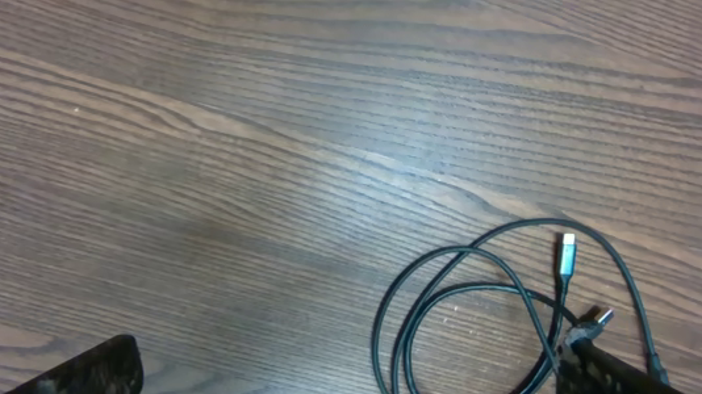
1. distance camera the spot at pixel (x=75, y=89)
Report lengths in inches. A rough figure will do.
approximately 10 in
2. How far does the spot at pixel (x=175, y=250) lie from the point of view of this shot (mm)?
approximately 269 mm
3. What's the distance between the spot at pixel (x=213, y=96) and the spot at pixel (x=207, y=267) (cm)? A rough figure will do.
approximately 11 cm
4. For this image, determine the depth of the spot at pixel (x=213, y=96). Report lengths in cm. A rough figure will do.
approximately 27 cm
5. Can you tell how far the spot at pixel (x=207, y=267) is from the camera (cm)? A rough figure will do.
approximately 27 cm
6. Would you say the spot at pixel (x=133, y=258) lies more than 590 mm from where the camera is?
no
